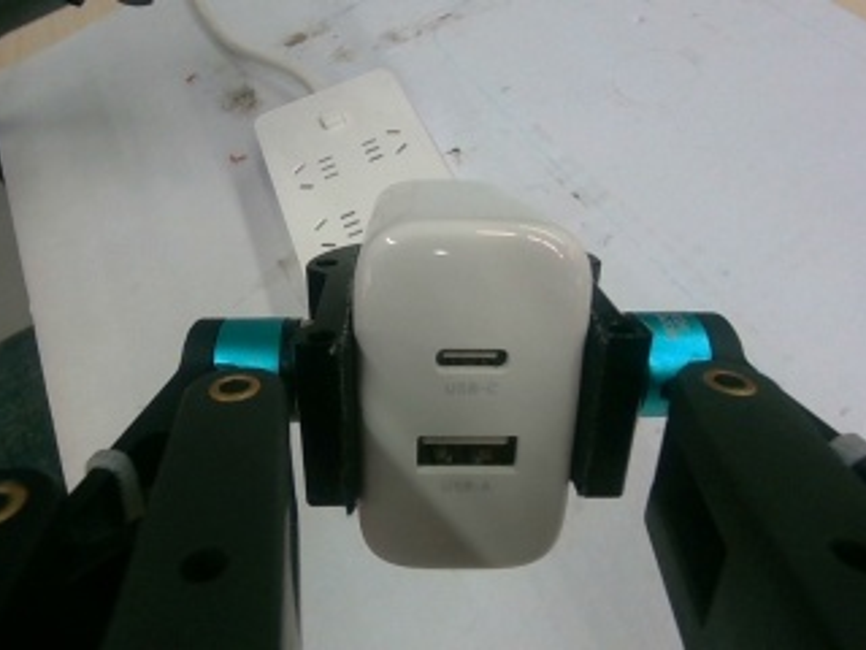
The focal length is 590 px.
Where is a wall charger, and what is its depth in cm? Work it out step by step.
Pixel: (474, 274)
Opposite edges: (361, 375), (577, 375)
Apparent size = 577 − 361 = 216 px
Physical size ≈ 3.0 cm
Distance from the camera = focal length × physical size ÷ apparent size = 590 × 3.0 ÷ 216 = 8.2 cm
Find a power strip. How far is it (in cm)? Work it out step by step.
Pixel: (347, 142)
Opposite edges: (276, 193), (422, 130)
Apparent size = √((422 − 276)² + (193 − 130)²) = 159 px
Physical size ≈ 8.4 cm
Distance from the camera = focal length × physical size ÷ apparent size = 590 × 8.4 ÷ 159 = 31.2 cm
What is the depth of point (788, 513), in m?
0.055
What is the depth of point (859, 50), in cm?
32.8
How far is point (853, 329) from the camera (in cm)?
25.3
